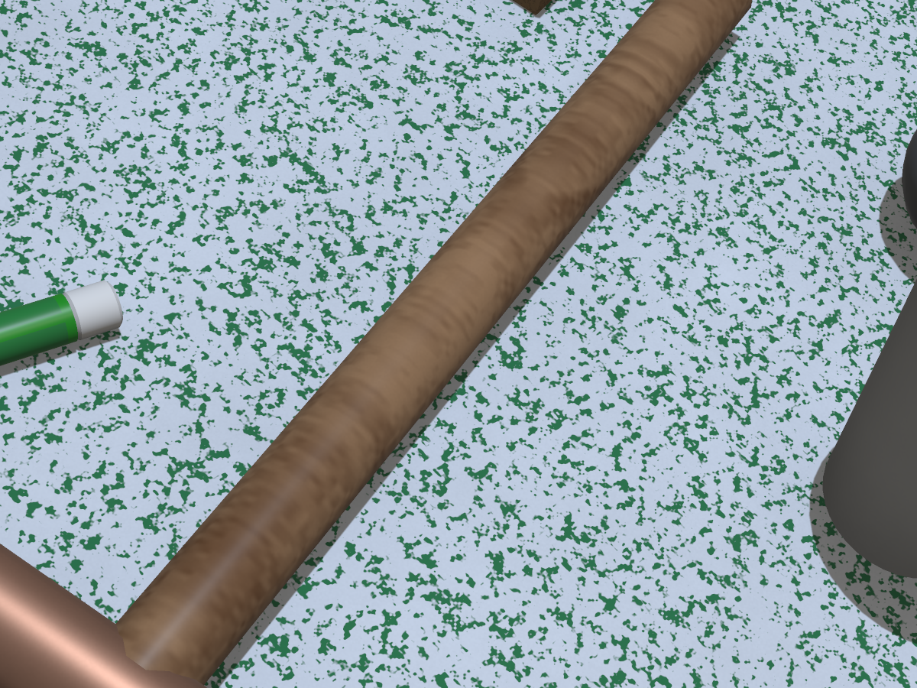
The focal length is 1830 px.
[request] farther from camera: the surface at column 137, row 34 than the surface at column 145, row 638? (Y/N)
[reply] Y
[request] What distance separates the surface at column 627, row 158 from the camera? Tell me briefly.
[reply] Estimated at 53.1 cm.
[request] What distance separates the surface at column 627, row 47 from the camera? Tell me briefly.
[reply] 54.2 cm.
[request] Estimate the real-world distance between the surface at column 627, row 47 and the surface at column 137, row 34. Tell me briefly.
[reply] 14.5 cm or so.
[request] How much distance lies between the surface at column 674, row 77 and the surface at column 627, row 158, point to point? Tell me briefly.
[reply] Roughly 3.2 cm in a straight line.
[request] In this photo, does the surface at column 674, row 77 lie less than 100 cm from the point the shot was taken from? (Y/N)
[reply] Y
